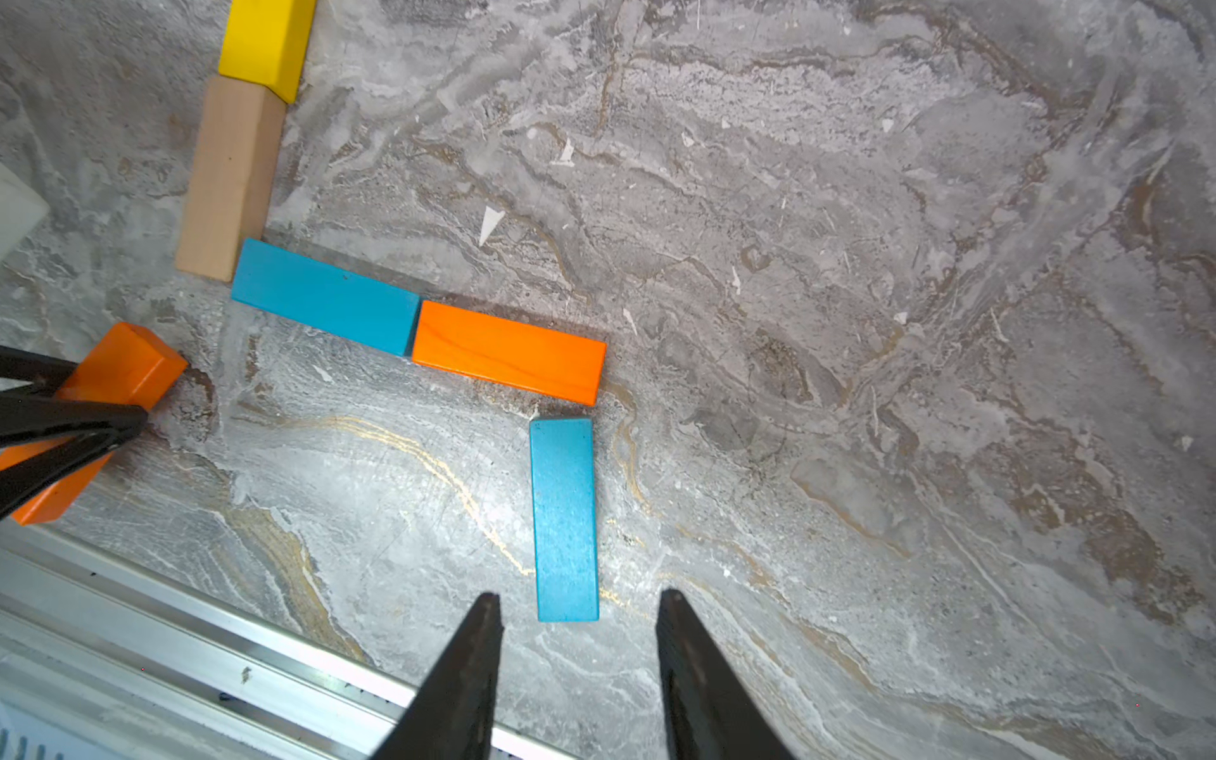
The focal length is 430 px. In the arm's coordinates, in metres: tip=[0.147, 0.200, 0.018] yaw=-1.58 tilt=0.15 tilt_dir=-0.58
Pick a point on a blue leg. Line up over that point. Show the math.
Blue leg: at (566, 520)
Going straight down, the gripper lands at: (567, 412)
Offset right in the image ≈ -0.001 m
Offset up in the image ≈ -0.042 m
Image right, in the arm's axes = (cos(yaw), sin(yaw)) = (cos(-1.58), sin(-1.58)) = (-0.009, -1.000)
Image up, in the arm's axes = (-sin(yaw), cos(yaw)) = (1.000, -0.009)
Move = offset right * image right + offset up * image up = -0.001 * (-0.009, -1.000) + (-0.042) * (1.000, -0.009) = (-0.042, 0.001) m
New position = tip + move = (0.147, 0.200) + (-0.042, 0.001) = (0.105, 0.201) m
Distance to move = sqrt((-0.042)^2 + 0.001^2) = 0.042 m
Lined up already (within 0.02 m)? 0.042 >= 0.02, so no
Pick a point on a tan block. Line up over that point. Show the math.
Tan block: at (227, 177)
Going straight down, the gripper lands at: (567, 412)
Offset right in the image ≈ -0.165 m
Offset up in the image ≈ 0.094 m
Image right, in the arm's axes = (cos(yaw), sin(yaw)) = (cos(-1.58), sin(-1.58)) = (-0.009, -1.000)
Image up, in the arm's axes = (-sin(yaw), cos(yaw)) = (1.000, -0.009)
Move = offset right * image right + offset up * image up = -0.165 * (-0.009, -1.000) + 0.094 * (1.000, -0.009) = (0.095, 0.164) m
New position = tip + move = (0.147, 0.200) + (0.095, 0.164) = (0.242, 0.364) m
Distance to move = sqrt(0.095^2 + 0.164^2) = 0.190 m
Lined up already (within 0.02 m)? 0.190 >= 0.02, so no
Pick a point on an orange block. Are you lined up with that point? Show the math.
Orange block: at (510, 360)
Going straight down, the gripper lands at: (567, 412)
Offset right in the image ≈ -0.025 m
Offset up in the image ≈ 0.021 m
Image right, in the arm's axes = (cos(yaw), sin(yaw)) = (cos(-1.58), sin(-1.58)) = (-0.009, -1.000)
Image up, in the arm's axes = (-sin(yaw), cos(yaw)) = (1.000, -0.009)
Move = offset right * image right + offset up * image up = -0.025 * (-0.009, -1.000) + 0.021 * (1.000, -0.009) = (0.021, 0.025) m
New position = tip + move = (0.147, 0.200) + (0.021, 0.025) = (0.168, 0.225) m
Distance to move = sqrt(0.021^2 + 0.025^2) = 0.033 m
Lined up (within 0.02 m)? 0.033 >= 0.02, so no
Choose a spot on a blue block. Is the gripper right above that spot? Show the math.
Blue block: at (325, 307)
Going straight down, the gripper lands at: (567, 412)
Offset right in the image ≈ -0.113 m
Offset up in the image ≈ 0.040 m
Image right, in the arm's axes = (cos(yaw), sin(yaw)) = (cos(-1.58), sin(-1.58)) = (-0.009, -1.000)
Image up, in the arm's axes = (-sin(yaw), cos(yaw)) = (1.000, -0.009)
Move = offset right * image right + offset up * image up = -0.113 * (-0.009, -1.000) + 0.040 * (1.000, -0.009) = (0.041, 0.113) m
New position = tip + move = (0.147, 0.200) + (0.041, 0.113) = (0.188, 0.313) m
Distance to move = sqrt(0.041^2 + 0.113^2) = 0.120 m
Lined up (within 0.02 m)? 0.120 >= 0.02, so no
